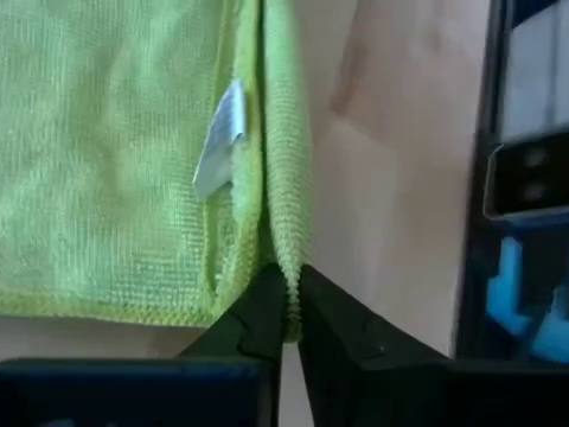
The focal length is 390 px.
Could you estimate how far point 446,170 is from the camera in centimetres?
20.6

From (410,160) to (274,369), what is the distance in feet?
0.522

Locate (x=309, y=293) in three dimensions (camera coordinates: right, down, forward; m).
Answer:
(0.005, 0.018, 0.086)

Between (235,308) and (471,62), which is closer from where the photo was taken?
(235,308)

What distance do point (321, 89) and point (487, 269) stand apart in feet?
0.413

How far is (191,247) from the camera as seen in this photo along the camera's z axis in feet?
0.395

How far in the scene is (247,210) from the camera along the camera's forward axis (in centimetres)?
11.2

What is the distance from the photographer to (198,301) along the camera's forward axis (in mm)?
116

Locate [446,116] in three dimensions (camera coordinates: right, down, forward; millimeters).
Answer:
(88, -53, 215)

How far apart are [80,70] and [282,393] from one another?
134 millimetres

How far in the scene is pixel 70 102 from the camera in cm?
12.1

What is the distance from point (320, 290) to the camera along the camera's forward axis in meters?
0.088

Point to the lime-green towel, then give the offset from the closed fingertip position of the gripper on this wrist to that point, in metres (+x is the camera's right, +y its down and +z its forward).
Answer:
(56,154), offset (-0.075, -0.039, 0.006)

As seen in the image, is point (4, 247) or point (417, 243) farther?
point (417, 243)

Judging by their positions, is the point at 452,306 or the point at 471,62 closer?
the point at 452,306

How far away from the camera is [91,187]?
117 mm

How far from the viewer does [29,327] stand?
106mm

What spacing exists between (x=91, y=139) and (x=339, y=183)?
10.0 cm

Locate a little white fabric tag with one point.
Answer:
(222, 135)
